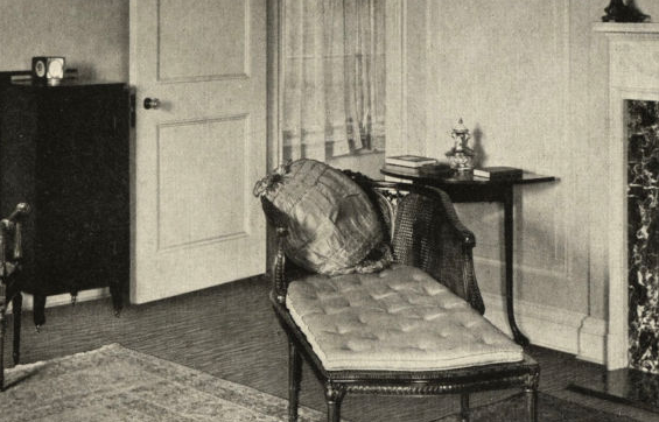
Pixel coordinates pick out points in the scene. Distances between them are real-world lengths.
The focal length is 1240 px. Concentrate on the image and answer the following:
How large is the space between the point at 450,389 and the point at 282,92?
11.5ft

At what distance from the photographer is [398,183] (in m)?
4.78

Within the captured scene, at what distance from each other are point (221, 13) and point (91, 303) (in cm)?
165

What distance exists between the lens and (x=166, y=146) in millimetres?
6410

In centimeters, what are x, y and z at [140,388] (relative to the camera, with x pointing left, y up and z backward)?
(74, -69, -490)

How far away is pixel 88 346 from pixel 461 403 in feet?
6.24

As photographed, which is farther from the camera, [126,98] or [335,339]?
[126,98]

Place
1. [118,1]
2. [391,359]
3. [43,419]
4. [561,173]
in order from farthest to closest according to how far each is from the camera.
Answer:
[118,1], [561,173], [43,419], [391,359]

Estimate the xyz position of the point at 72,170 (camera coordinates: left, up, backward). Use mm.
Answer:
(1222, 193, -5944)

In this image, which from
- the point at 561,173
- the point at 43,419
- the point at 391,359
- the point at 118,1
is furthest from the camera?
the point at 118,1

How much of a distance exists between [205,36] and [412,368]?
3277 millimetres

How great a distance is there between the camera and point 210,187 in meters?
6.65

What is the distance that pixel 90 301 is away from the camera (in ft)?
21.0

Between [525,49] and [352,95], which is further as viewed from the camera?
[352,95]

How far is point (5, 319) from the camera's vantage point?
15.9 ft

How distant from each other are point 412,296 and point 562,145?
60.6 inches

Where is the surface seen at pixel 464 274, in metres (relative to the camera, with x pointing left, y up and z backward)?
(-0.47, -0.22, -4.33)

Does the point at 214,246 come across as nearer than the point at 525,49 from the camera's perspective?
No

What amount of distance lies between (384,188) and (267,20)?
7.86ft

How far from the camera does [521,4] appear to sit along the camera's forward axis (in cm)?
545

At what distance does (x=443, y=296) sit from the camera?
416 centimetres

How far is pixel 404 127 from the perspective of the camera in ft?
19.8

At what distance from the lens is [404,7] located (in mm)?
5951
